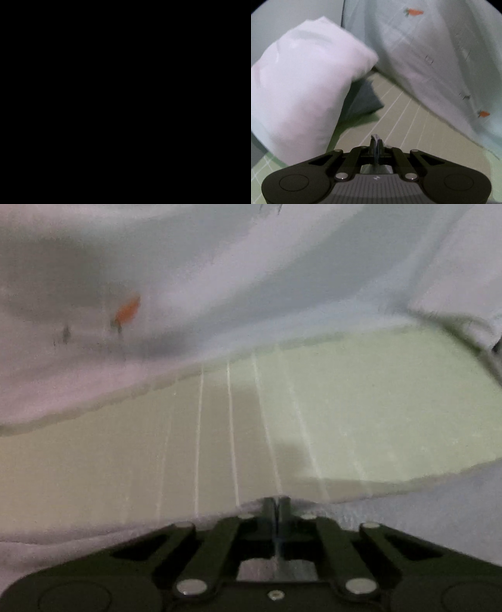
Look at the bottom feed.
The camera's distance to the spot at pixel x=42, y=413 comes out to 40.9 cm.
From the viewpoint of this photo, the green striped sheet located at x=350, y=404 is 31.1 cm away.
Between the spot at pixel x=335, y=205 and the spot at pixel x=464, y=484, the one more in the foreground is the spot at pixel x=464, y=484.
